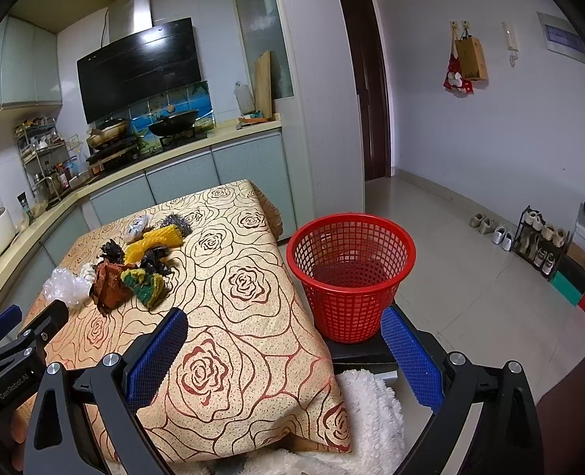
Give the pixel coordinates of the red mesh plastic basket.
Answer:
(351, 276)

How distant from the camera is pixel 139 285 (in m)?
0.296

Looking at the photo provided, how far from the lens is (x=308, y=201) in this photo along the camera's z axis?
3.984 ft

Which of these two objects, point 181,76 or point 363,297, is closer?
point 363,297

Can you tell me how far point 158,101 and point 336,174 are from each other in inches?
51.86

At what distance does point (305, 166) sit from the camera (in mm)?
1108

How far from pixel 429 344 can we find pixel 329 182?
1.136 metres

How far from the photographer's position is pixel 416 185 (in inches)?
84.47

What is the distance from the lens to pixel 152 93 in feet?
3.833

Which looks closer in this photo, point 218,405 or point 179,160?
point 218,405

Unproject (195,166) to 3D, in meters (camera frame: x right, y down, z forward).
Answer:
(-0.491, -0.366, 1.117)

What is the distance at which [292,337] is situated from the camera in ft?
0.803

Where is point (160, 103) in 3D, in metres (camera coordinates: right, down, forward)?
(-0.908, -0.946, 1.293)

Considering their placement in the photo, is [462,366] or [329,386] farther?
[329,386]

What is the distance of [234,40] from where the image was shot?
49.58 inches

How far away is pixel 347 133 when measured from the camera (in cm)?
106.3

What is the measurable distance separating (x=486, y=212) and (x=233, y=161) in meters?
1.908

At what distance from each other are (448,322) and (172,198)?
4.933 feet
